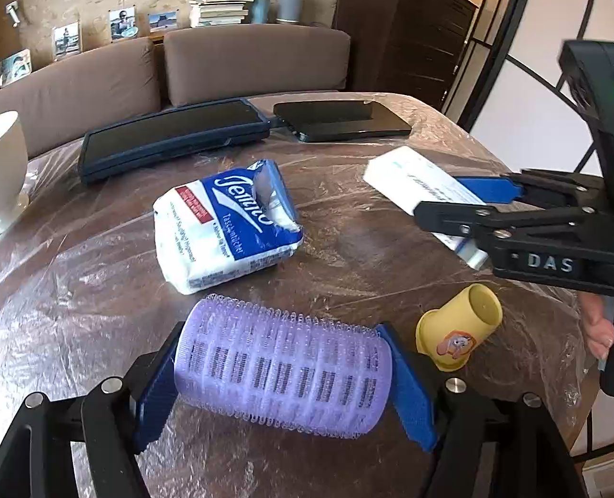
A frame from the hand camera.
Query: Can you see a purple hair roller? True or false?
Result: true
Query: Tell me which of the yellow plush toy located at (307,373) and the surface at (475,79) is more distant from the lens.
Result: not in the image
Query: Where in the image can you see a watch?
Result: no watch in this image
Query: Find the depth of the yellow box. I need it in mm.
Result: yellow box not visible
